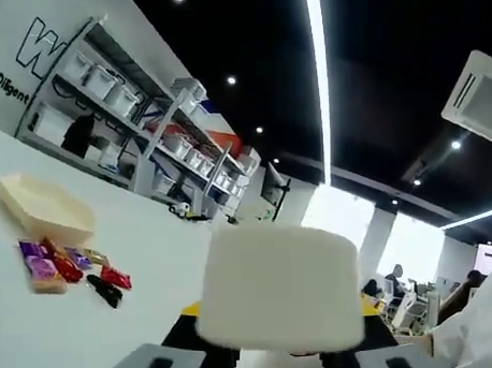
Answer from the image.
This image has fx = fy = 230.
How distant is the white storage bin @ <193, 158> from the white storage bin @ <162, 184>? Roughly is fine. approximately 60 cm
